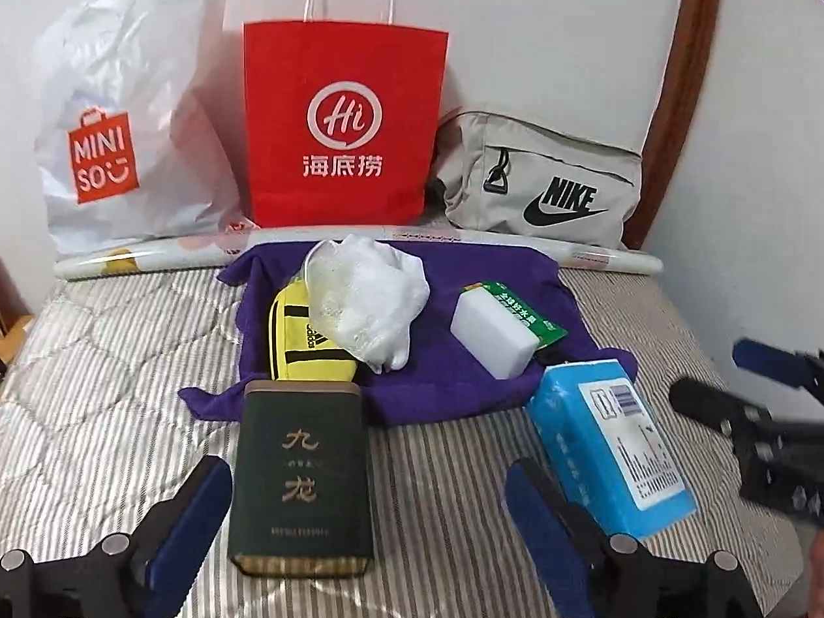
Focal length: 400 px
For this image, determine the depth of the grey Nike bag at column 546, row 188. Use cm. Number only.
46.6
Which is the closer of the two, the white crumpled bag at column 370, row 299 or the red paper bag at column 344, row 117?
white crumpled bag
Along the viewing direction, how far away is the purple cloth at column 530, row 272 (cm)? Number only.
43.6
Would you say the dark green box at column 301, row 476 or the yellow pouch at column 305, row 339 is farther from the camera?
yellow pouch
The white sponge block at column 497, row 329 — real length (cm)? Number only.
8.5
